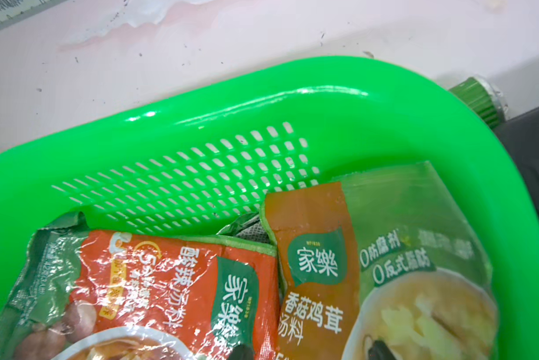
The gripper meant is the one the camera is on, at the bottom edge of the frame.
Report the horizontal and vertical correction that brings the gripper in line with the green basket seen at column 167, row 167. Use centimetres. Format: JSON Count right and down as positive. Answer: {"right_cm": -6.9, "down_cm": -3.2}
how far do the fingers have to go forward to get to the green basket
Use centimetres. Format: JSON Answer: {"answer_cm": 7.1}
